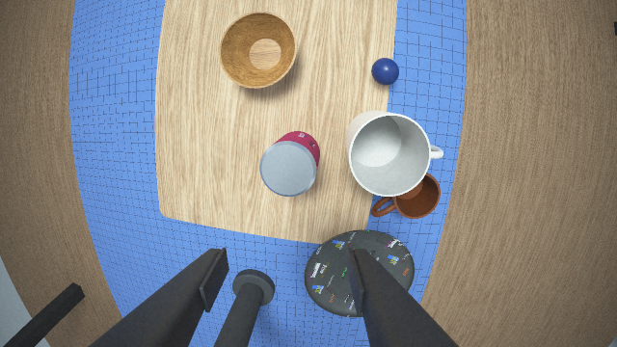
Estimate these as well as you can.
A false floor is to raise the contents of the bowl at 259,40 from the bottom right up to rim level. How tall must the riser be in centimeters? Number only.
5.0
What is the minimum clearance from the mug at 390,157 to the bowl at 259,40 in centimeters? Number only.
11.7
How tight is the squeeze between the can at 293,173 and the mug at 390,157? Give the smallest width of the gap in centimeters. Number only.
4.1
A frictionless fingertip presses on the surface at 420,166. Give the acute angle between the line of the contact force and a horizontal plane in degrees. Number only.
1
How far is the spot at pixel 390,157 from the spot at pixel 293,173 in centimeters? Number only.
18.0
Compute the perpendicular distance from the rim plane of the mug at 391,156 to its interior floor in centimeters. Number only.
12.6
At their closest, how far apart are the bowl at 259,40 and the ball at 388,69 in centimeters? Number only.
11.5
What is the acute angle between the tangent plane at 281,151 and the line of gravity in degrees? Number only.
90
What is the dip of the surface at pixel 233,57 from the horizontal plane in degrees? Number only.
59
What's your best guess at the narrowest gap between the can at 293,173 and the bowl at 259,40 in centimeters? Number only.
7.6
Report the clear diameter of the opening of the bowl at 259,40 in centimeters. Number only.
11.0
